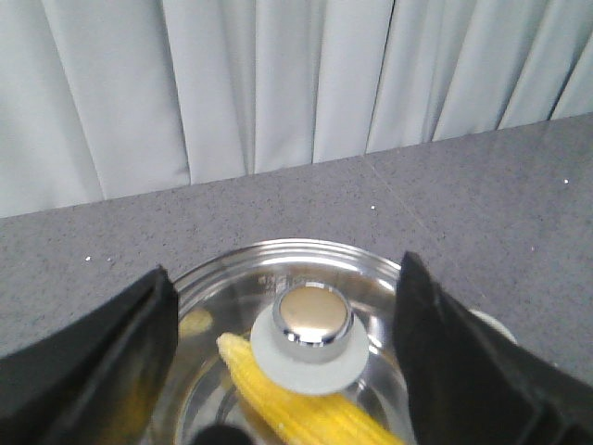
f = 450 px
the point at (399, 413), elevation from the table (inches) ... 2
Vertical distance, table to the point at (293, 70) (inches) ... 6
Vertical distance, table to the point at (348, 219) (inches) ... 0
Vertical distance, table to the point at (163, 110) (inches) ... 5
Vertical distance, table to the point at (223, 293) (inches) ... 5
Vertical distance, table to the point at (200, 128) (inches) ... 4
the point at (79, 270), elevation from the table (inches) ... 0
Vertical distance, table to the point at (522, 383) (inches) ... 13
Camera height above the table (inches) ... 16
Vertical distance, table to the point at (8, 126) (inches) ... 5
